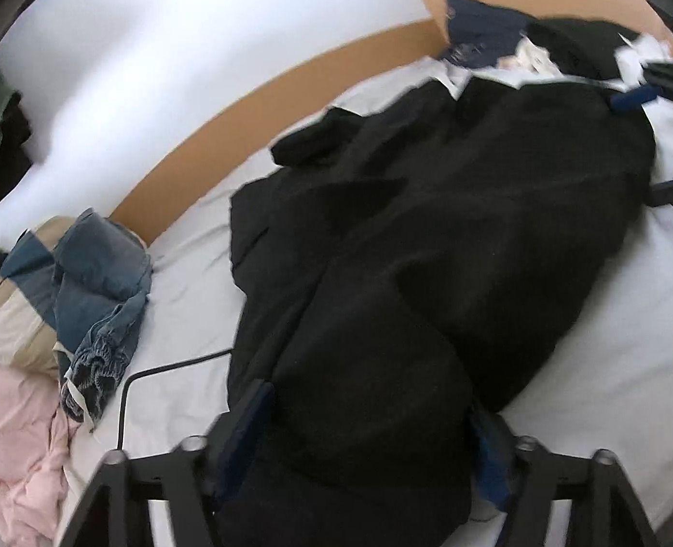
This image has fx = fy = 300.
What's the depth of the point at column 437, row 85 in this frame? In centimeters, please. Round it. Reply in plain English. The z-distance from the camera to the point at column 437, row 85 is 29 cm.
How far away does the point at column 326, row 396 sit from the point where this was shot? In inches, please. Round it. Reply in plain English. The estimated depth of the point at column 326, row 396 from the camera is 4 in.
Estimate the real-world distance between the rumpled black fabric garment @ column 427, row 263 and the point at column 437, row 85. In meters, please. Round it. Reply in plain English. The distance of the rumpled black fabric garment @ column 427, row 263 from the point at column 437, row 85 is about 0.30 m.
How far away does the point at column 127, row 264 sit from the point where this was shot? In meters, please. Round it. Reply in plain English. The camera is separated from the point at column 127, row 264 by 0.58 m.
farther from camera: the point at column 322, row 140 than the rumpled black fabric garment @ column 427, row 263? yes
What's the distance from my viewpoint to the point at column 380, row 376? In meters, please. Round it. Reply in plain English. The point at column 380, row 376 appears at a camera distance of 0.09 m.
